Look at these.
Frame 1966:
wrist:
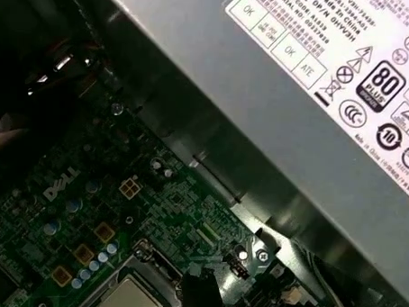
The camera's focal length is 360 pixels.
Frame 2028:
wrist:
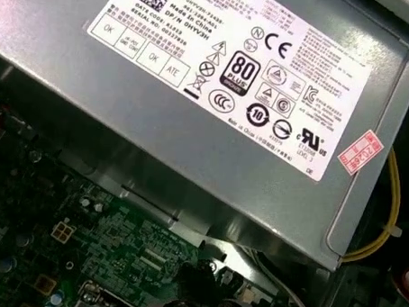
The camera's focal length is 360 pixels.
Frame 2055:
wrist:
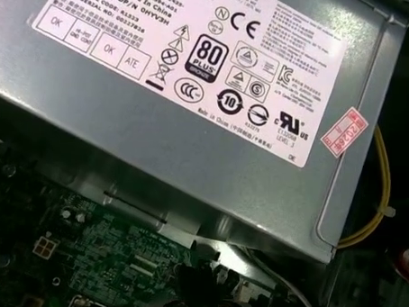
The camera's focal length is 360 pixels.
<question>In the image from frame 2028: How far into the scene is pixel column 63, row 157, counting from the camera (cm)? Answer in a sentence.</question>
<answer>The camera is separated from pixel column 63, row 157 by 22.6 cm.</answer>
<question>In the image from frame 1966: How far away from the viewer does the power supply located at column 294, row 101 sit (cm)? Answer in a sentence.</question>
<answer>Seen from the camera, the power supply located at column 294, row 101 lies at a depth of 9.2 cm.</answer>
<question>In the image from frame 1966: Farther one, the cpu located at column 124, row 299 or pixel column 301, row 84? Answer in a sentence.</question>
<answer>When the cpu located at column 124, row 299 and pixel column 301, row 84 are compared by camera distance, the farther is the cpu located at column 124, row 299.</answer>
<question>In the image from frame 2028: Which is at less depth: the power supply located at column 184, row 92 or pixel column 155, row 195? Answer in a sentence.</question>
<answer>Between the power supply located at column 184, row 92 and pixel column 155, row 195, the one that comes first in depth is the power supply located at column 184, row 92.</answer>
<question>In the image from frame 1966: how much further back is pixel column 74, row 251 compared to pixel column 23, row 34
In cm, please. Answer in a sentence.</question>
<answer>The front-to-back separation from pixel column 23, row 34 back to pixel column 74, row 251 is 7.2 cm.</answer>
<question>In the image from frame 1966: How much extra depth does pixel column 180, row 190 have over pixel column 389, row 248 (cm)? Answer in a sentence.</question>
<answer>Compared with pixel column 389, row 248, pixel column 180, row 190 is farther from the lens by 13.5 cm.</answer>
